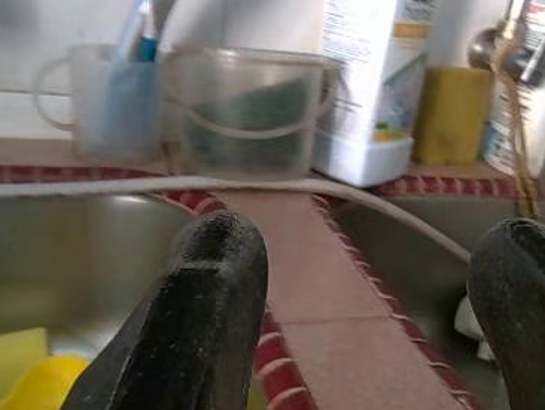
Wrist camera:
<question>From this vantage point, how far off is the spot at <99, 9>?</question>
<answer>462 mm</answer>
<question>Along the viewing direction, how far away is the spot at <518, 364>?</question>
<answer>84 mm</answer>
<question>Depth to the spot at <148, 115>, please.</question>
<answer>441 mm</answer>
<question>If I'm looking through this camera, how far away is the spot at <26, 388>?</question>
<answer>373 mm</answer>
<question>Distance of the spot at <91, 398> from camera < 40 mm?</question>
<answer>No</answer>
